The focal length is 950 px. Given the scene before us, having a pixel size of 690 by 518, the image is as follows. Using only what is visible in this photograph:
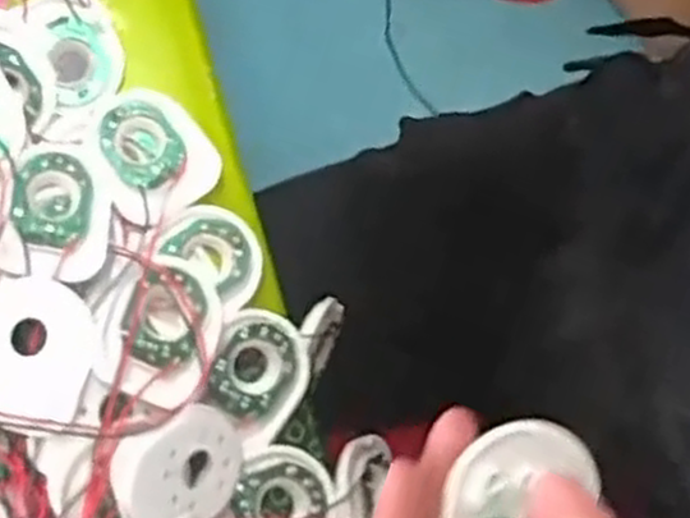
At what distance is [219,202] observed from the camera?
41.5cm

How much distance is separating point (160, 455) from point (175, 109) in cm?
14.5

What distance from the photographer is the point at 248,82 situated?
1.15 meters

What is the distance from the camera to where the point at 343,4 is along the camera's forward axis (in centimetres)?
123.9

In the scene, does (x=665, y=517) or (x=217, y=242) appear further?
(x=665, y=517)

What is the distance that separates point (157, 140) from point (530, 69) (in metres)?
0.92

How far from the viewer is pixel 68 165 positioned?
0.38 metres

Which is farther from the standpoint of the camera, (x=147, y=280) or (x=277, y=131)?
(x=277, y=131)

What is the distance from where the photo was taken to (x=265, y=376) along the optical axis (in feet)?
1.34

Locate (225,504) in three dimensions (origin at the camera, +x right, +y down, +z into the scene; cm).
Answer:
(-4.8, 9.6, 38.3)

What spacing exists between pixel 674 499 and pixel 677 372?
7.1 cm

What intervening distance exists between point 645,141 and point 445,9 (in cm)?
79.2

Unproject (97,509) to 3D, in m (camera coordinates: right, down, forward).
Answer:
(-0.093, 0.094, 0.355)

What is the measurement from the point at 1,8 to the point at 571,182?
1.025 feet

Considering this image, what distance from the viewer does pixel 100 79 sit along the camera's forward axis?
0.41 m

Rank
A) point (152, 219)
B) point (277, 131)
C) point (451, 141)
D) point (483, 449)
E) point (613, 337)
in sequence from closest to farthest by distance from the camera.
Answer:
point (483, 449), point (152, 219), point (613, 337), point (451, 141), point (277, 131)

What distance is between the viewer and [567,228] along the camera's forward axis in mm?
527

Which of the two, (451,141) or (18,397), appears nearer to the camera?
(18,397)

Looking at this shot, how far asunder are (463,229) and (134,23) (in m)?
0.21

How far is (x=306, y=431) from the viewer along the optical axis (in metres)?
0.42

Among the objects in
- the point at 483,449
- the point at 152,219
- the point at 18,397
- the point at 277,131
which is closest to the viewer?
the point at 483,449

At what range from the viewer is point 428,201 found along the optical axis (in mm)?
528

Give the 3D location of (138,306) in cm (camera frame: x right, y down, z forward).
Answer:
(-8.2, 1.9, 37.5)
